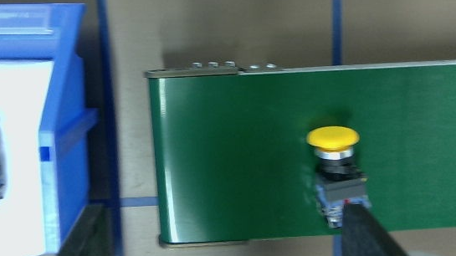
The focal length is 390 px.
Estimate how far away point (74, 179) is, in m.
0.35
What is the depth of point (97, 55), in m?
0.40
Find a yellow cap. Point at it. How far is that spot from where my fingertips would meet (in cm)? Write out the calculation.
Where the fingertips would meet: pixel (227, 211), depth ≈ 16.0 cm
Yellow cap: pixel (333, 138), depth ≈ 32.9 cm
Ahead = object depth - fingertip depth = 32.9 - 16.0 = 16.9 cm
Right of the fingertips ≈ 10.3 cm
Down from the fingertips ≈ -0.2 cm
Straight-line distance = √(ahead² + right² + down²) = √(16.9² + 10.3² + (-0.2)²) = 19.8 cm
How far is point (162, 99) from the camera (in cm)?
33.3
